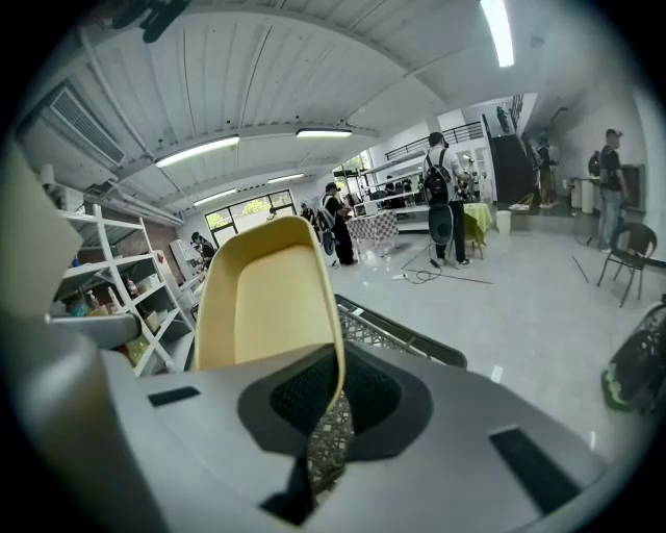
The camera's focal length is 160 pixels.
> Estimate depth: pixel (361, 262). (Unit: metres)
About 2.879 m.
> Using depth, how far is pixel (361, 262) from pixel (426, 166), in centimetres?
I get 185.7 cm.
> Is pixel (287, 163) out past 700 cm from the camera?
No
